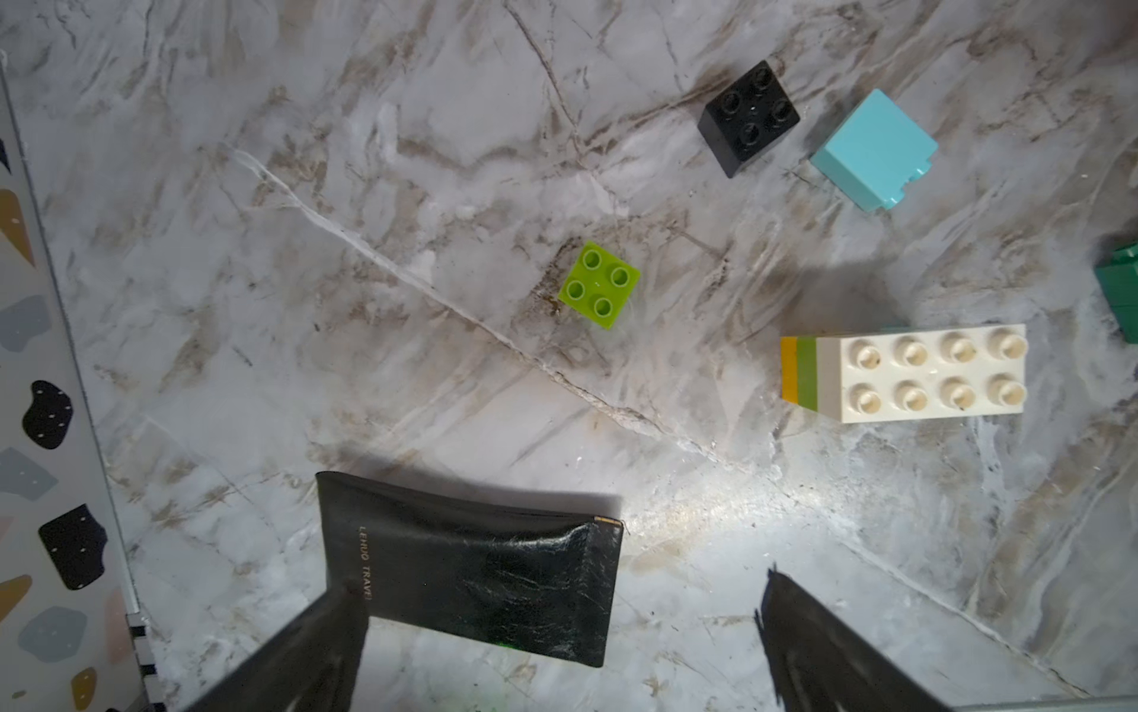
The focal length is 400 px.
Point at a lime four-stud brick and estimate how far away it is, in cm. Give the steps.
Location: (599, 286)
Opposite edges: (571, 268), (626, 302)
Apparent size = √((626 - 571)² + (302 - 268)²) = 65 px
Real size ≈ 3.2 cm
Distance = focal length × real size / apparent size = 400 × 3.2 / 65 = 19.7 cm
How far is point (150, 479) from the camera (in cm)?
26.9
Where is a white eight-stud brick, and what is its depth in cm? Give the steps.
Location: (929, 374)
Opposite edges: (920, 331), (925, 418)
Apparent size = √((925 - 920)² + (418 - 331)²) = 87 px
Real size ≈ 3.1 cm
Distance = focal length × real size / apparent size = 400 × 3.1 / 87 = 14.3 cm
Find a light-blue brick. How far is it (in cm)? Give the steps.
Location: (874, 152)
Opposite edges: (842, 123), (907, 183)
Apparent size = √((907 - 842)² + (183 - 123)²) = 88 px
Real size ≈ 4.0 cm
Distance = focal length × real size / apparent size = 400 × 4.0 / 88 = 18.2 cm
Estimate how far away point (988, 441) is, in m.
0.203
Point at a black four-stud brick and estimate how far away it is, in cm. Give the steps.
Location: (748, 116)
Opposite edges: (723, 90), (769, 148)
Apparent size = √((769 - 723)² + (148 - 90)²) = 74 px
Real size ≈ 3.3 cm
Distance = focal length × real size / apparent size = 400 × 3.3 / 74 = 17.8 cm
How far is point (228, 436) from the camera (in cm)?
25.8
